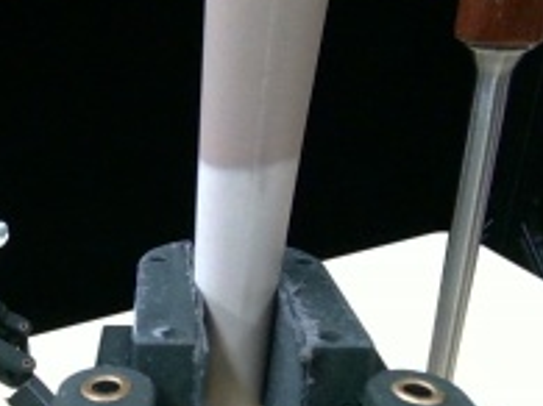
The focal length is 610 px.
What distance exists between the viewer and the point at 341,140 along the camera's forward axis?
4.241 feet

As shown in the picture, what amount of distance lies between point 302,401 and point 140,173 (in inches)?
42.17

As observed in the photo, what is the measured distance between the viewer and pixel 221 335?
87 millimetres

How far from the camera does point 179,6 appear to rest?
1.031 meters

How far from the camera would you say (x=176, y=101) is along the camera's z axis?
3.590ft

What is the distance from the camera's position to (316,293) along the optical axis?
8.8cm

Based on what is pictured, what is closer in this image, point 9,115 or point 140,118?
point 9,115

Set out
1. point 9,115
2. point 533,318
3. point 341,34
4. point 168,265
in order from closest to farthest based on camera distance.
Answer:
1. point 168,265
2. point 533,318
3. point 9,115
4. point 341,34

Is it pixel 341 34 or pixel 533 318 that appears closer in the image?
pixel 533 318

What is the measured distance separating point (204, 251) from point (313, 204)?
1244mm

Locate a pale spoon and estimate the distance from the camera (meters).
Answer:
(260, 82), 0.072 meters

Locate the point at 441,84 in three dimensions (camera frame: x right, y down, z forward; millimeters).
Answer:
(342, -242, 1354)

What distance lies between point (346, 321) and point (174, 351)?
2.3cm

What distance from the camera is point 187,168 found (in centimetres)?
115.5

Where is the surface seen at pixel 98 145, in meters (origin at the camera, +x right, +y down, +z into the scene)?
(-0.308, -0.102, 1.055)

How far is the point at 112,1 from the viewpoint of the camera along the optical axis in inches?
38.29

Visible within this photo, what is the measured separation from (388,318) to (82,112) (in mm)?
700

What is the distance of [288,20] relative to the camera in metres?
0.070
